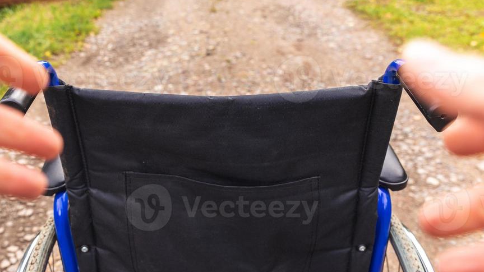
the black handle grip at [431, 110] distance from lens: 45 centimeters
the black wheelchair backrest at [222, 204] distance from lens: 60 centimeters
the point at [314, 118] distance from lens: 54 centimeters
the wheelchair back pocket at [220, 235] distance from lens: 62 centimeters
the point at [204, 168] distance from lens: 58 centimeters
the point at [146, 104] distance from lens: 54 centimeters
